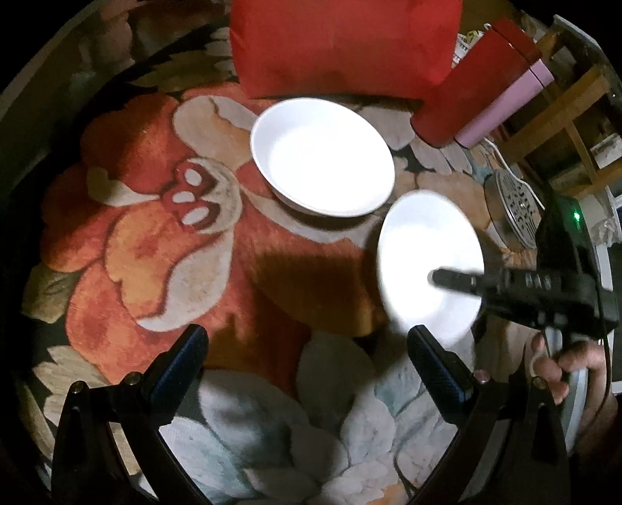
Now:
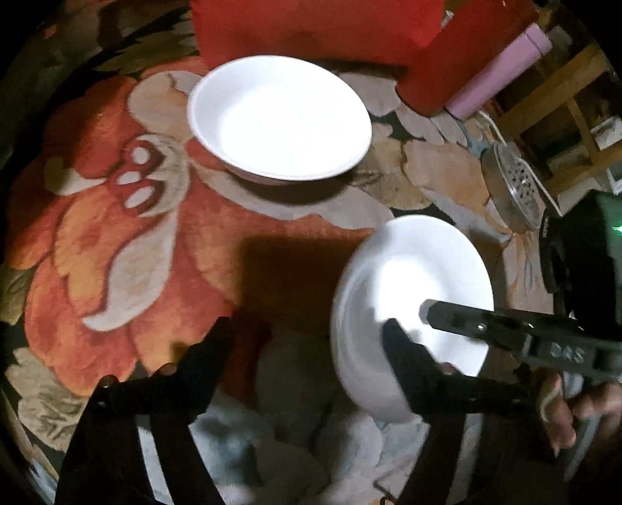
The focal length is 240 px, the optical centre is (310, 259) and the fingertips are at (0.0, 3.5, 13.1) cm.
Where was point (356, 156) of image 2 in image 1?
[383, 195]
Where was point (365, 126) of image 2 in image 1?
[390, 170]
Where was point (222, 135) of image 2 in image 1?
[271, 168]
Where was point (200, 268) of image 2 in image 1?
[255, 281]
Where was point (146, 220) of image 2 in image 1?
[203, 237]
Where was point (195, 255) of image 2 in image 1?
[250, 270]
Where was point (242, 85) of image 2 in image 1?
[288, 125]
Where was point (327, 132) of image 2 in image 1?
[358, 171]
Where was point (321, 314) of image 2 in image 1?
[352, 319]
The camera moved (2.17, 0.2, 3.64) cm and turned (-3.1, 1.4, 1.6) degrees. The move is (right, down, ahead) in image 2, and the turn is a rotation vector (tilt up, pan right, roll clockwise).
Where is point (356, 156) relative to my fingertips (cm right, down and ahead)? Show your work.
In image 1: (383, 195)
Lens distortion: too large to triangulate
Depth by eye: about 12.3 cm
Right of the camera: about 2.6 cm
Down from the camera: about -5.7 cm
From the fingertips = (right, down, depth) - fingertips = (2.6, -5.7, 12.3) - (0.0, 3.5, 13.1) = (2.6, -9.2, -0.8) cm
Between the fingers? no
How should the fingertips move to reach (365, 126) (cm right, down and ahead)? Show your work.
In image 1: (390, 170)
Lens distortion: too large to triangulate
Depth by eye: about 13.1 cm
Right of the camera: about 3.5 cm
Down from the camera: about -8.4 cm
From the fingertips = (right, down, depth) - fingertips = (3.5, -8.4, 13.1) - (0.0, 3.5, 13.1) = (3.5, -11.9, 0.0) cm
Between the fingers? no
